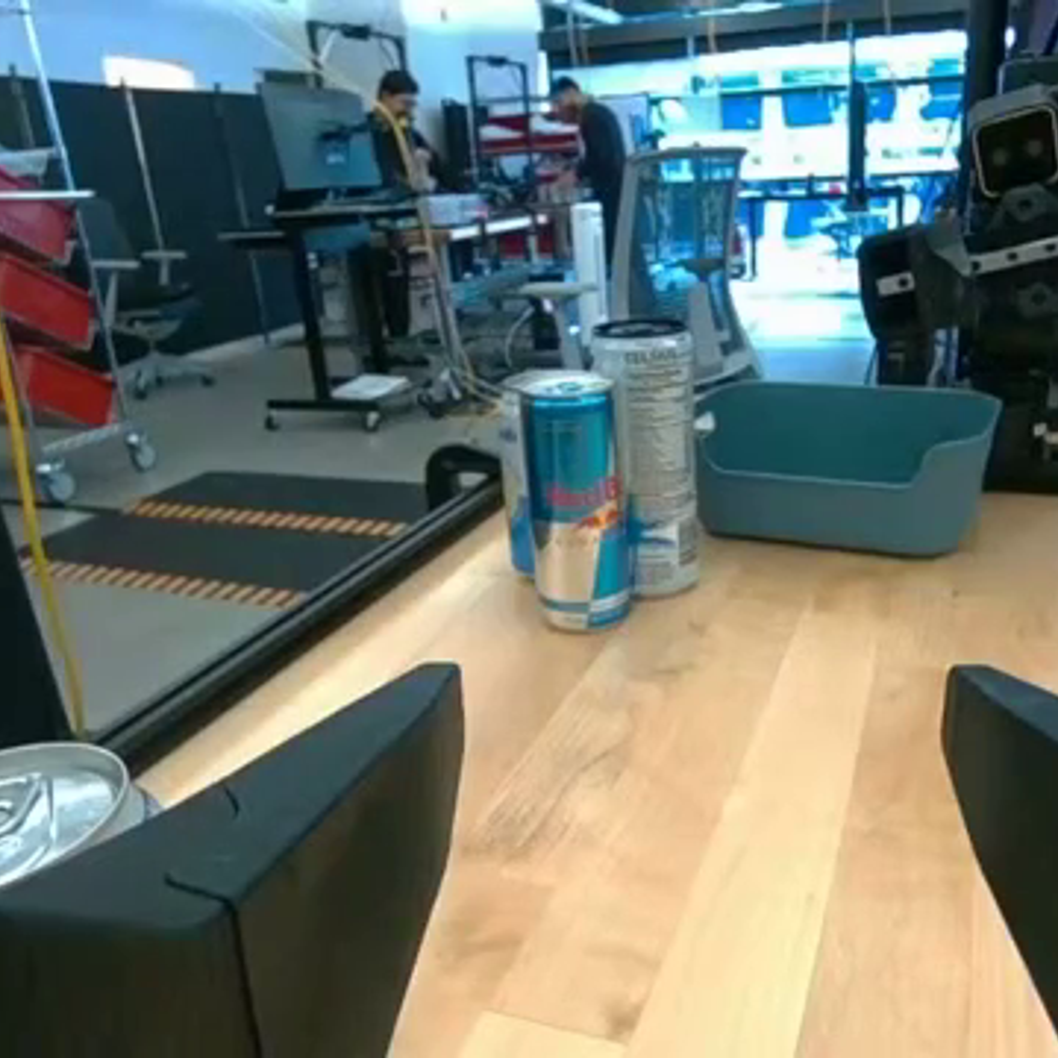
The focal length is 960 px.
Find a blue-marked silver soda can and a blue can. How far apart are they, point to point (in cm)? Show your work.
Blue-marked silver soda can: at (30, 803), depth: about 20.4 cm
Blue can: at (565, 398), depth: about 52.5 cm
Gap across the image: about 16.3 cm
Depth gap = 52.5 - 20.4 = 32.1 cm
Straight-line distance = sqrt(gap across the image^2 + depth gap^2) = sqrt(16.3^2 + 32.1^2) = 36.0 cm
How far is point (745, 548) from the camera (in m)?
0.68
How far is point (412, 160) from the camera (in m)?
3.82
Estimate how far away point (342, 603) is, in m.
0.60
